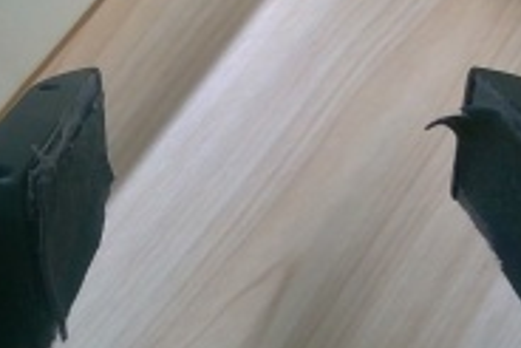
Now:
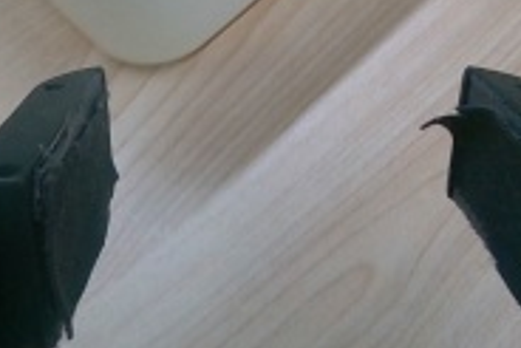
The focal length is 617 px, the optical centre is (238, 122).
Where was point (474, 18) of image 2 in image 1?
[273, 77]
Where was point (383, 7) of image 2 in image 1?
[168, 79]
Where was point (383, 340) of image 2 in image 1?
out of view
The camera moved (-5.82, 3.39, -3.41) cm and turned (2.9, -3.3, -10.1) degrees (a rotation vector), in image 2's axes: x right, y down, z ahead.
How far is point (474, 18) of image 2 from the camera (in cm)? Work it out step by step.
In image 1: (273, 77)
Lens distortion: small
Corrected for the turn = (273, 77) rotated by (-2.9, 3.3, 10.1) degrees = (313, 118)
Shift in x = 313 − 474 = -161 px
Pixels from centre = 313 − 238 = 75 px
Depth = (focal length × move right − pixels from centre × move ahead) / shift = (617 × (-5.82) − 75 × (-3.41)) / (-161) = (-3590.94 − (-255.75)) / (-161) = -3335.19 / (-161) = 20.7 cm
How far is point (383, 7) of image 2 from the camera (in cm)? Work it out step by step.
In image 1: (168, 79)
Lens distortion: small
Corrected for the turn = (168, 79) rotated by (-2.9, 3.3, 10.1) degrees = (210, 102)
Shift in x = 210 − 383 = -173 px
Pixels from centre = 210 − 238 = -28 px
Depth = (focal length × move right − pixels from centre × move ahead) / shift = (617 × (-5.82) − (-28) × (-3.41)) / (-173) = (-3590.94 − 95.48) / (-173) = -3686.42 / (-173) = 21.3 cm
